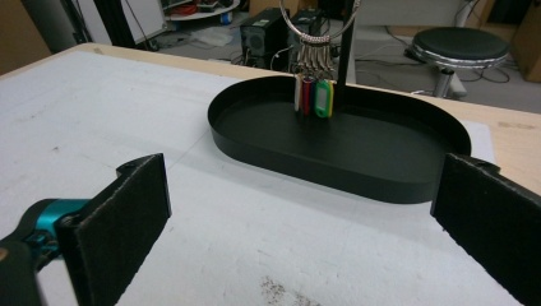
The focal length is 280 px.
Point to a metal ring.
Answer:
[319,19]

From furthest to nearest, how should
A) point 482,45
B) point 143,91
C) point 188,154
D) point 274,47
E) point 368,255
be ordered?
point 274,47 → point 482,45 → point 143,91 → point 188,154 → point 368,255

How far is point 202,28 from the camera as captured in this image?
2745 millimetres

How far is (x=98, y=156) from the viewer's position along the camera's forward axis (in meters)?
0.34

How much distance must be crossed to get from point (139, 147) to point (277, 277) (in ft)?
0.78

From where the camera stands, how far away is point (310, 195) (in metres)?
0.28

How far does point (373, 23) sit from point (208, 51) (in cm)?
129.6

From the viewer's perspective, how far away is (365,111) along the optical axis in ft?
1.23

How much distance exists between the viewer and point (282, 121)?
370 millimetres

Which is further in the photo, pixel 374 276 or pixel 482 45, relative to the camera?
pixel 482 45

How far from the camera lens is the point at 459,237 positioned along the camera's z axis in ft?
0.27

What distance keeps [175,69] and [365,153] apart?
1.251ft

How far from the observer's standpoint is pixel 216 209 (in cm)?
27.0

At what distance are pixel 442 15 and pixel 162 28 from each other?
94.04 inches

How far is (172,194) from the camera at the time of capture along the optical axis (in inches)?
11.30

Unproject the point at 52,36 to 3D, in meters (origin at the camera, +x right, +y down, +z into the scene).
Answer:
(-1.602, -0.859, 2.031)

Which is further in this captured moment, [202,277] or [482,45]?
[482,45]

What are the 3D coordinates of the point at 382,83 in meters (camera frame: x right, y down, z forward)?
(0.691, -0.427, 1.707)
